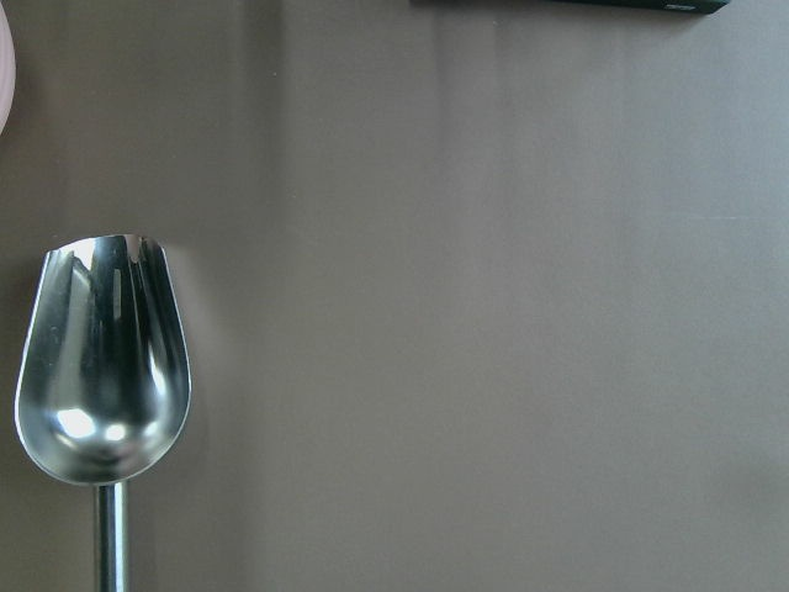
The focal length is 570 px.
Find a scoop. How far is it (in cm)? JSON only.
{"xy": [105, 358], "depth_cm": 33.7}
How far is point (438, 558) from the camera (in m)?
0.377
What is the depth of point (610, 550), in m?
0.385
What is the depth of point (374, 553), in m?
0.374
